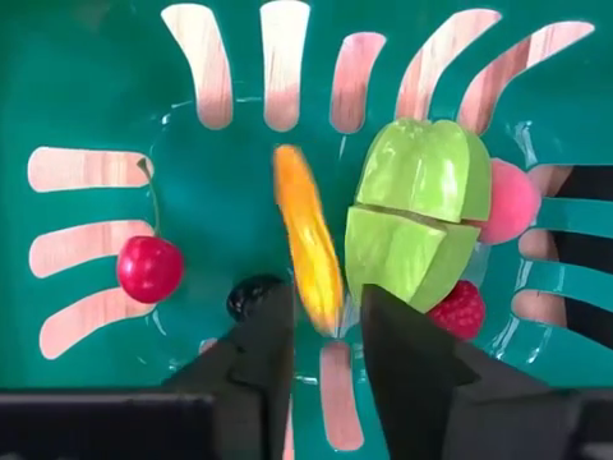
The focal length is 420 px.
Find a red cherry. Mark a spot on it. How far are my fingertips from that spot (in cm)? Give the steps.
Where the fingertips would meet: at (334, 306), depth ~ 11.0 cm
Red cherry: at (150, 267), depth ~ 15.3 cm
Ahead = object depth - fingertip depth = 15.3 - 11.0 = 4.3 cm
Right of the fingertips ~ -6.4 cm
Down from the fingertips ~ -0.6 cm
Straight-line distance = sqrt(ahead**2 + right**2 + down**2) = sqrt(4.3**2 + (-6.4)**2 + (-0.6)**2) = 7.7 cm
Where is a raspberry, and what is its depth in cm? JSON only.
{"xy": [459, 311], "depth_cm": 16.0}
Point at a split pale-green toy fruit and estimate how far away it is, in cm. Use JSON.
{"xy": [415, 211], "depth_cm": 13.3}
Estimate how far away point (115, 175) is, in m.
0.162
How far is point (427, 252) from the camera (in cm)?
13.2
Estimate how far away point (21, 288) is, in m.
0.119
